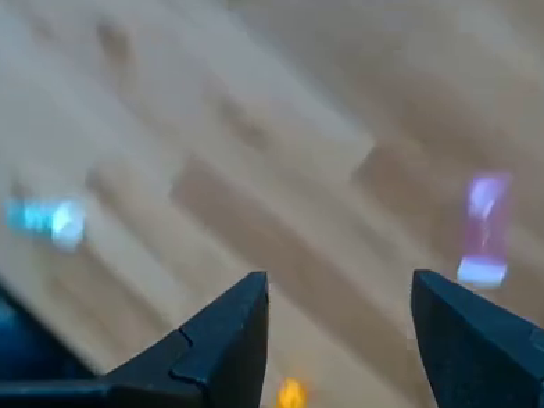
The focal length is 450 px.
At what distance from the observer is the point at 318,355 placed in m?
0.34

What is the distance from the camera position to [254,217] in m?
0.33

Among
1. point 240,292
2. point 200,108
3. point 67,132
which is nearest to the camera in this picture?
point 240,292

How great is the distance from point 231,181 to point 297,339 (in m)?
0.13

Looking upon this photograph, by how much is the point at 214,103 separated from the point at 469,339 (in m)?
0.28

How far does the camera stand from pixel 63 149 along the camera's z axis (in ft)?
1.24

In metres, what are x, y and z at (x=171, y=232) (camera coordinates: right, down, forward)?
(-0.077, 0.022, 0.357)

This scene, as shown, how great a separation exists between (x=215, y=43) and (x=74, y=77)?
0.12 metres

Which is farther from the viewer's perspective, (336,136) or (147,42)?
(147,42)

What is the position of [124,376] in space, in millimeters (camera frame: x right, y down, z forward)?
(-19, 23, 60)

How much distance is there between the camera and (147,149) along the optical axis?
1.147ft

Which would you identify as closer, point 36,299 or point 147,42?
point 147,42

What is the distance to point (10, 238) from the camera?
41.5 centimetres

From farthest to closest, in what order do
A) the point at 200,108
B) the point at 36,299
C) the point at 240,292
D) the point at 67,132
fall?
the point at 36,299
the point at 67,132
the point at 200,108
the point at 240,292

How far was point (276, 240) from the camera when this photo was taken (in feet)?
1.08

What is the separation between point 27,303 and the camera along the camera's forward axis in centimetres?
42.4

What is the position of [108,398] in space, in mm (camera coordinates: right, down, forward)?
(-13, 15, 36)

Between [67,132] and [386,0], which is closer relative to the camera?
[386,0]

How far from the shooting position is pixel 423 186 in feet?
0.94

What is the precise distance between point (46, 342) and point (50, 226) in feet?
0.39

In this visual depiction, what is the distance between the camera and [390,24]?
275 mm

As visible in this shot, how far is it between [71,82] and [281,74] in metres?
0.17

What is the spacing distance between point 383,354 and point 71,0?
13.73 inches
